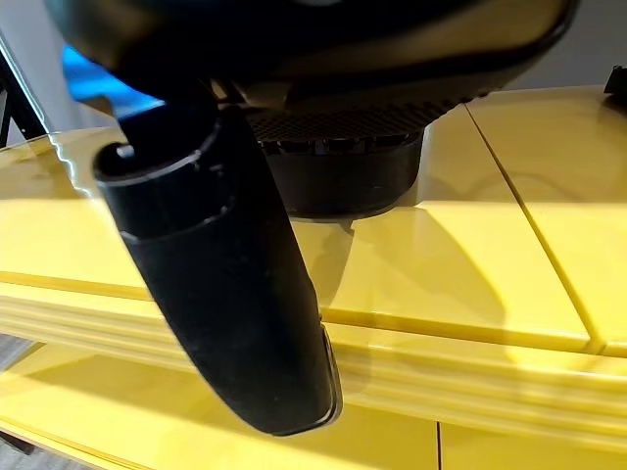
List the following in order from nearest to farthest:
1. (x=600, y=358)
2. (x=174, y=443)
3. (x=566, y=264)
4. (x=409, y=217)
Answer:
1. (x=600, y=358)
2. (x=566, y=264)
3. (x=409, y=217)
4. (x=174, y=443)

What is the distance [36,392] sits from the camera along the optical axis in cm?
59.8

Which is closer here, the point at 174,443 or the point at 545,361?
the point at 545,361

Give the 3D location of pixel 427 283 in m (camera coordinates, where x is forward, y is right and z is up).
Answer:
(0.132, 0.051, -0.018)

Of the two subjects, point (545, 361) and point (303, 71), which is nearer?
point (303, 71)

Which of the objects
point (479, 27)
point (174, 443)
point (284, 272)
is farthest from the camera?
point (174, 443)

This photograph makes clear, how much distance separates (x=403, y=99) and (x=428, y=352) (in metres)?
0.087

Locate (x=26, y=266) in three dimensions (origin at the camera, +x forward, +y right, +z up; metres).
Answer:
(0.178, -0.174, -0.014)

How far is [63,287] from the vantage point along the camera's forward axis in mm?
167

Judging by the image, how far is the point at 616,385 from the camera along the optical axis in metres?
0.093

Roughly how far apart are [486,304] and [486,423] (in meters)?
0.048

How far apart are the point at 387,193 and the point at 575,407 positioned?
0.125 m

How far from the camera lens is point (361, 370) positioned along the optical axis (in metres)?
0.120

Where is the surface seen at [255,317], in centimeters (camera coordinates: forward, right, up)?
(6.7, -1.3, -1.7)

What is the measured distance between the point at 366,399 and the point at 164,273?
0.350 feet

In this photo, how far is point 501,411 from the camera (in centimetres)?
11.3

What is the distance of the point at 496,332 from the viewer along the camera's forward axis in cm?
11.0

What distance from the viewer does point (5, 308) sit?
17.5cm

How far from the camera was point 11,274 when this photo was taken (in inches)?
6.94

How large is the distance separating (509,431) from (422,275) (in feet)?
0.230

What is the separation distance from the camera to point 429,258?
0.144m

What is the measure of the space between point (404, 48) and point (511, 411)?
0.427 feet

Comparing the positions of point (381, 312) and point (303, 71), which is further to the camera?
point (381, 312)
